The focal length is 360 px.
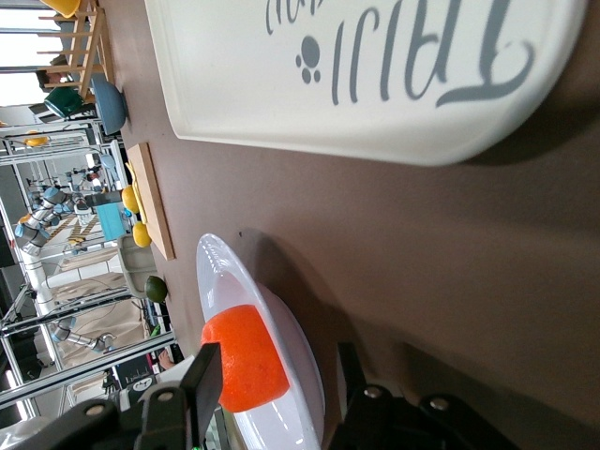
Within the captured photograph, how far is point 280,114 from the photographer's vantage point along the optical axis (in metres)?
0.192

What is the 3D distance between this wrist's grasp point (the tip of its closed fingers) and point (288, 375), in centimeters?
2.0

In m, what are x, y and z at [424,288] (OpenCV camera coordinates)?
(0.045, 0.023, 0.134)

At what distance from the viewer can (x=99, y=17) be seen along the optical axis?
811mm

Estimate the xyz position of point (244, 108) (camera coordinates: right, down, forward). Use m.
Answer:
(-0.037, -0.076, 0.232)

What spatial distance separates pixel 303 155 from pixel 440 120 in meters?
0.092

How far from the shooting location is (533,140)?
88 millimetres

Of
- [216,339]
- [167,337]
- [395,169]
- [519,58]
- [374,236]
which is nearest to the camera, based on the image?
[519,58]

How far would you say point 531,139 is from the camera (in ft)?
0.291

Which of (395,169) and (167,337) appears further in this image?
(167,337)

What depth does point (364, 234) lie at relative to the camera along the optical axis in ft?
0.521

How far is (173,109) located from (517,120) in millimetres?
355

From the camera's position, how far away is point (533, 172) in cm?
9.0

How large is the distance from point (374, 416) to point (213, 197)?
11.72 inches

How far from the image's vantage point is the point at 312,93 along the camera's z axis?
0.530 ft

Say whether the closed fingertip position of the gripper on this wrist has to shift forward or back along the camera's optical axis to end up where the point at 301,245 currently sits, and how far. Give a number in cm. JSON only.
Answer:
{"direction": "forward", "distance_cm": 5.1}

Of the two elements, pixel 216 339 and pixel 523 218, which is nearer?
pixel 523 218

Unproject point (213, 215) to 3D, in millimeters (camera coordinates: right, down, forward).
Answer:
(-94, -12, 382)

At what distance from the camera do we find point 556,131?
0.274ft

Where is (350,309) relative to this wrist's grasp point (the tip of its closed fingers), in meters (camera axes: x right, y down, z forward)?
(0.035, -0.017, 0.021)

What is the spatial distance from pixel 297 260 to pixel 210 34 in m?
0.169

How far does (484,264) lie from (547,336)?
24 millimetres

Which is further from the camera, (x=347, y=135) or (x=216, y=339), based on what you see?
(x=216, y=339)

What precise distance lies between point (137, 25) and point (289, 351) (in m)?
0.515

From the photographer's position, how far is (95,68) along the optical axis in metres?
0.953

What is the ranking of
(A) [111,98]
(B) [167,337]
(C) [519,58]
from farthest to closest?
(B) [167,337]
(A) [111,98]
(C) [519,58]

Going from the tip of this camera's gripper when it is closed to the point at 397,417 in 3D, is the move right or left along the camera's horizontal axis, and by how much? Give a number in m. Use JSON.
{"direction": "right", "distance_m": 0.040}
